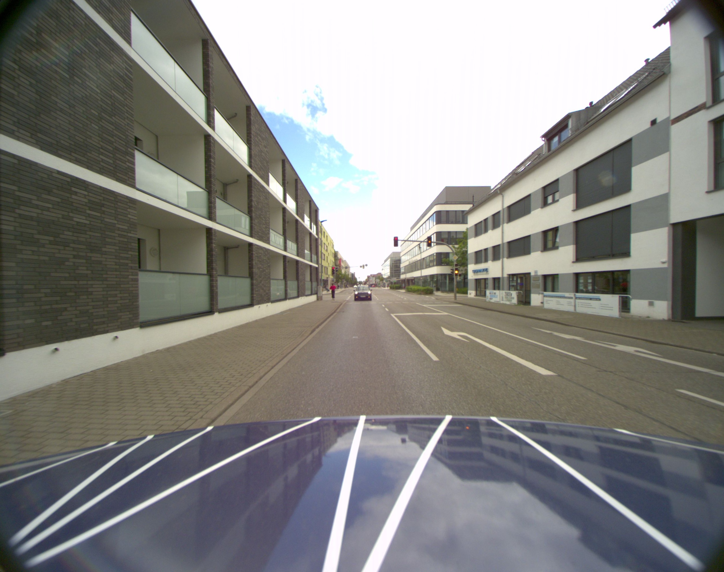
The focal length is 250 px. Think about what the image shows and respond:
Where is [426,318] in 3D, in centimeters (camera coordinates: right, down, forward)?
(295, 140, 1184)

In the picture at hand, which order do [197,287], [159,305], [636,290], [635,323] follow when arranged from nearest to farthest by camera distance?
1. [159,305]
2. [197,287]
3. [635,323]
4. [636,290]

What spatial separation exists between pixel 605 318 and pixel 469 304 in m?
8.54

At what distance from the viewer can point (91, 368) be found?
175 inches

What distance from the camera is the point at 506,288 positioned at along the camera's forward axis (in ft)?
66.4

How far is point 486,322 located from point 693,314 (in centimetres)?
679

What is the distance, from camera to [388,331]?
895cm

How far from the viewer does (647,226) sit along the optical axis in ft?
33.0

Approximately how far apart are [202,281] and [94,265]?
10.7ft

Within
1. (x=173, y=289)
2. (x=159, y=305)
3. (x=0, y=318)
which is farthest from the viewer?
(x=173, y=289)

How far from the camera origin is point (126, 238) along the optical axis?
201 inches

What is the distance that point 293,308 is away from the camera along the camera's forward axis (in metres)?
16.7

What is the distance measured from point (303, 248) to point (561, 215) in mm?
16688

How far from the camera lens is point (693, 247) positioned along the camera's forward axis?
9056 mm

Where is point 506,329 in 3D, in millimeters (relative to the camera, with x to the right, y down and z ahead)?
(5140, 1460, 9154)

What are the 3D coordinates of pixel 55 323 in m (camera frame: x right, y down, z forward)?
(-4.76, 0.54, 3.93)

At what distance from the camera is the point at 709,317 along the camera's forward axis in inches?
359

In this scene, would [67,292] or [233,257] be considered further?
[233,257]

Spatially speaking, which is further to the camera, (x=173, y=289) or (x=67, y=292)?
(x=173, y=289)

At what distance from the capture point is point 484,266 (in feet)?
78.4

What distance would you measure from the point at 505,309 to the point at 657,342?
27.6 ft

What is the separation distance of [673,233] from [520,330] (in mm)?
6727

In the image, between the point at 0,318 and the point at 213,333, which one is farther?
the point at 213,333
